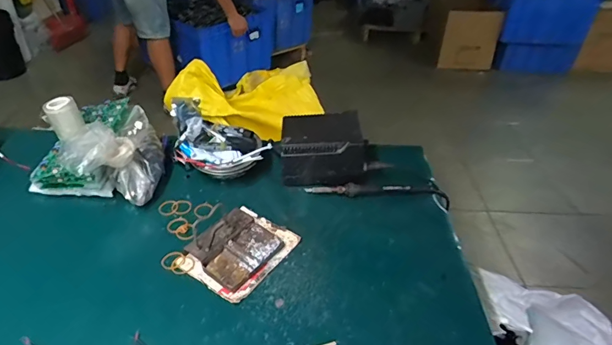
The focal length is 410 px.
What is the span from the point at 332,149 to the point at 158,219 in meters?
0.311

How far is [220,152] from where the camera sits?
0.749m

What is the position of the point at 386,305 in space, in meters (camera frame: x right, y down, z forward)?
(0.106, 0.177, 0.548)

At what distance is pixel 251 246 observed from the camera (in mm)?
610

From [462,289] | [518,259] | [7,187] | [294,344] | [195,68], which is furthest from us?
[518,259]

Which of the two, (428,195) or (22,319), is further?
(428,195)

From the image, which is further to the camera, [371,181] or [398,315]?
[371,181]

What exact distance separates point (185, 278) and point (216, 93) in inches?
27.18

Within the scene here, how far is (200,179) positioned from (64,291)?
0.287 meters

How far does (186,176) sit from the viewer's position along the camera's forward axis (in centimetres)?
74.6

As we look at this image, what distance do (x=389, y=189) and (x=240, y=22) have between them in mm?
2059

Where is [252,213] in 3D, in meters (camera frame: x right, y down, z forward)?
(-0.088, 0.068, 0.669)

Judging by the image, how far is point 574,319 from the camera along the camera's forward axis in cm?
78.5

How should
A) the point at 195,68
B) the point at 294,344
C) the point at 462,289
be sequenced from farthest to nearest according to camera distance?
the point at 195,68, the point at 462,289, the point at 294,344

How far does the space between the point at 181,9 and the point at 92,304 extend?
254.6 centimetres

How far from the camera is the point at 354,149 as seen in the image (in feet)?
2.273

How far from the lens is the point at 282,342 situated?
495 mm

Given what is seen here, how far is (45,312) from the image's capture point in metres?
0.505

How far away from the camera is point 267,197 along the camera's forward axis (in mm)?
711

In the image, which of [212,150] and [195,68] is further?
[195,68]

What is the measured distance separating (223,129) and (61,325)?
16.32 inches

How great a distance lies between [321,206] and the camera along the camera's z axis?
69.3cm

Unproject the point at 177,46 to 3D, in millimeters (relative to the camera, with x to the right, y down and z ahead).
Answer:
(-798, -782, 2524)
